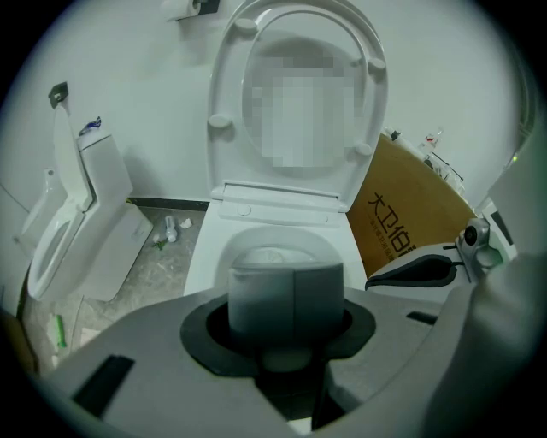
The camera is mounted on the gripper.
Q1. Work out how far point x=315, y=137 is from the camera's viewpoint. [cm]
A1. About 24.0 cm.

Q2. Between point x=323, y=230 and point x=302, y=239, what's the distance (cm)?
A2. Around 6.0 cm.

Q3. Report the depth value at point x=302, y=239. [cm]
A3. 33.0 cm or so.

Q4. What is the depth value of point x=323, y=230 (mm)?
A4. Point x=323, y=230 sits about 308 mm away.

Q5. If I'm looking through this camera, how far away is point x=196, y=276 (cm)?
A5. Roughly 19.2 cm from the viewpoint.

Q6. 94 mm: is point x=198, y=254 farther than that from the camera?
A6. Yes.

